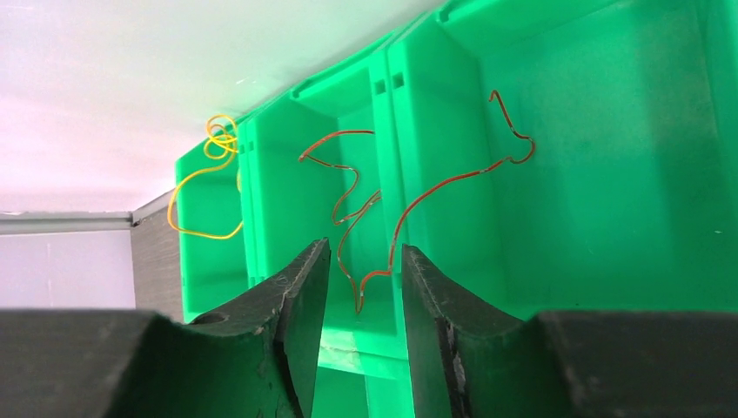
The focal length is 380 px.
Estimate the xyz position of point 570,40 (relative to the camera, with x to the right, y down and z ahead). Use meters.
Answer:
(0.103, -0.088, 0.192)

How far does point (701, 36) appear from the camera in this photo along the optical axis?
6.28 inches

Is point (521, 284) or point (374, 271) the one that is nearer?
point (521, 284)

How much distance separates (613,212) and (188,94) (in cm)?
30.1

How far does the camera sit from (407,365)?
6.59 inches

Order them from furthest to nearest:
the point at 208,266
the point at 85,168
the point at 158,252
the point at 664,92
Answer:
1. the point at 158,252
2. the point at 85,168
3. the point at 208,266
4. the point at 664,92

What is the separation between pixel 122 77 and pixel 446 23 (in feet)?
0.73

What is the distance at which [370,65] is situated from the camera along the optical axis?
0.18m

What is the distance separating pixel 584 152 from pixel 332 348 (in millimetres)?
164

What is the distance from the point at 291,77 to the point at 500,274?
0.21 meters

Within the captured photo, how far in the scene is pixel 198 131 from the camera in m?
0.37

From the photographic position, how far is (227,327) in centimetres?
6.7

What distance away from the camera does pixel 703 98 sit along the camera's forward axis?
15.9cm

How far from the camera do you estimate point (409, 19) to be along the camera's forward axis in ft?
0.78

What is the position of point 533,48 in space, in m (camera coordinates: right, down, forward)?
(0.089, -0.089, 0.205)

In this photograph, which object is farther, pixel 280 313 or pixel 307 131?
pixel 307 131

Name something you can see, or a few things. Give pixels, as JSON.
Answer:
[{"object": "red cable", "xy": [441, 184]}]

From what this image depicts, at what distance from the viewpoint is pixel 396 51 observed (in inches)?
6.71
